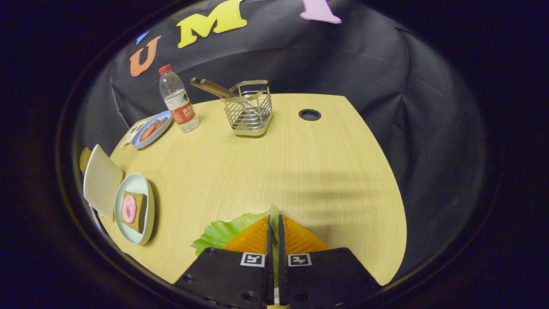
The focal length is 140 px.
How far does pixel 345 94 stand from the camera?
499 mm

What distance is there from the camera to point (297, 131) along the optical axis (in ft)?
0.93

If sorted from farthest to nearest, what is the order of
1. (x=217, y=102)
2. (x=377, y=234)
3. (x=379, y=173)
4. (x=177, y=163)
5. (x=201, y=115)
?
(x=217, y=102) → (x=201, y=115) → (x=177, y=163) → (x=379, y=173) → (x=377, y=234)

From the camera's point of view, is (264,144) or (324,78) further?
(324,78)

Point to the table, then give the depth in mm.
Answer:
(300, 171), 213 mm

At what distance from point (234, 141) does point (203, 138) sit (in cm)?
9.1

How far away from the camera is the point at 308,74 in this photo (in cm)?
45.7

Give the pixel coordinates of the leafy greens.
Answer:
(225,231)

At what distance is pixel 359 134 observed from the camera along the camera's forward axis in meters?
0.27

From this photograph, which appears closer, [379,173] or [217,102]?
[379,173]

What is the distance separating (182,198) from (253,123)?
8.30 inches

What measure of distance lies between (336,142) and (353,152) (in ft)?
0.14

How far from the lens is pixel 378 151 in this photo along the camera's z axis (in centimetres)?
22.8

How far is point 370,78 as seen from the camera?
15.49 inches

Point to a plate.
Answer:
[142,238]

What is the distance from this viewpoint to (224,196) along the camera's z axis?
19.1cm

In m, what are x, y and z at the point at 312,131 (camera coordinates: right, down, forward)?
(0.070, -0.062, 0.281)

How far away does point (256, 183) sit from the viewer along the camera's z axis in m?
0.20

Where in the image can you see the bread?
(133,211)

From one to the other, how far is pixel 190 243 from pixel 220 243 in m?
0.06

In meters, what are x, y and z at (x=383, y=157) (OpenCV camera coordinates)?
(0.208, 0.002, 0.217)
